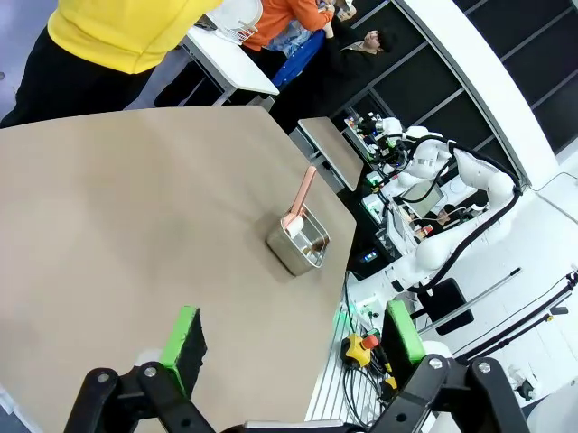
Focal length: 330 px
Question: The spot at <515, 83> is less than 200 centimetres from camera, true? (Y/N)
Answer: N

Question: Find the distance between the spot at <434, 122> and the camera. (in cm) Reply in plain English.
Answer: The scene depth at the spot at <434, 122> is 403.6 centimetres.

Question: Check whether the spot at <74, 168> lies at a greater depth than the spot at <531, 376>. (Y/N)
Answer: N

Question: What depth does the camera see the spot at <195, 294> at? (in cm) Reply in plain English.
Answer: The scene depth at the spot at <195, 294> is 43.7 centimetres.

